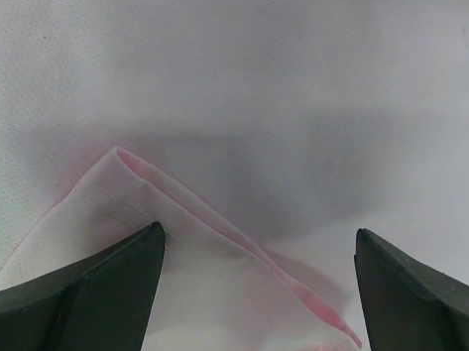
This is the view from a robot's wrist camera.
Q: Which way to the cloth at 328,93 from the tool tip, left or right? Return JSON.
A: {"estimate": "right"}
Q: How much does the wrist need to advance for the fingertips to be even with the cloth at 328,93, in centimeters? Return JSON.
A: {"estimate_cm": 4.6}
